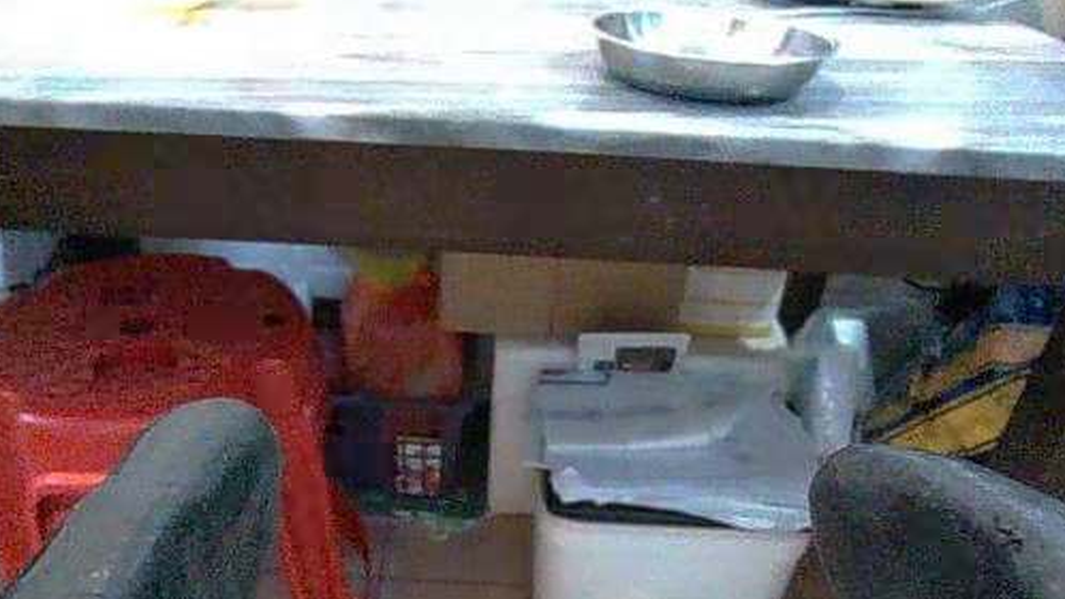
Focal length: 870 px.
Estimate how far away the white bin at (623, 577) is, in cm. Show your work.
Real size ≈ 30.5 cm
Endpoints: (534, 567), (783, 595)
Size in pixels = √((783 - 534)² + (595 - 567)²) = 251 px
Distance = focal length × real size / size in pixels = 870 × 30.5 / 251 = 105.7 cm
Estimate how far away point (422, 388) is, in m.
1.191
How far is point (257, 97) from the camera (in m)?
0.494
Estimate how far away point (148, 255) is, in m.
0.888
